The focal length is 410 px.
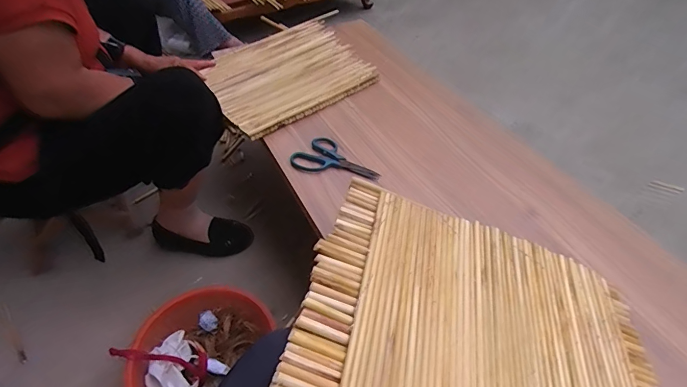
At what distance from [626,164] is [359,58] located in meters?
0.797

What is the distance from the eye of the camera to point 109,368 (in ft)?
2.692

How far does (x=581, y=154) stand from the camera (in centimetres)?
116.6

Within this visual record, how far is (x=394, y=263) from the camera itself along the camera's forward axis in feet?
1.665

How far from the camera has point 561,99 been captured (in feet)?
4.454

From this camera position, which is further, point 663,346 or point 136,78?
point 136,78

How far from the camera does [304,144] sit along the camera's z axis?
2.869ft

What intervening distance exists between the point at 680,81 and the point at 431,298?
1.484m

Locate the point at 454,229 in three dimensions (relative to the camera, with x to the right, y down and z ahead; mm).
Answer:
(155, 50, 574)

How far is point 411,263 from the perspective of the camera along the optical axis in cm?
51.6

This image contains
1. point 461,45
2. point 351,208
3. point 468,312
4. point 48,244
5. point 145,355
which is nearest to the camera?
point 468,312

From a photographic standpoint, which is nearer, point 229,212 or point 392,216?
point 392,216

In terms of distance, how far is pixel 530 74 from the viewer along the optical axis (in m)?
1.458

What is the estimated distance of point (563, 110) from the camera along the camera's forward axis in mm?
1318

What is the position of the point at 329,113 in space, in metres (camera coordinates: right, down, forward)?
(-0.032, -0.181, 0.930)

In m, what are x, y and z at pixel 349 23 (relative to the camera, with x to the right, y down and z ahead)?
(0.017, -0.500, 1.207)

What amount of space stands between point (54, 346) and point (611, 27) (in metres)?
2.120

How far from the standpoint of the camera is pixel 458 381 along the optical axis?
434 mm

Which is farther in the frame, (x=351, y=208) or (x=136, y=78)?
(x=136, y=78)

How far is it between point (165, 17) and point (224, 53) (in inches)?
21.19

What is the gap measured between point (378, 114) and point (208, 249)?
0.516 meters

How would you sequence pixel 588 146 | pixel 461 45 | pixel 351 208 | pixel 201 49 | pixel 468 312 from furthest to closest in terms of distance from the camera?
pixel 461 45, pixel 201 49, pixel 588 146, pixel 351 208, pixel 468 312

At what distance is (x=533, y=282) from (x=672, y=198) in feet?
2.540
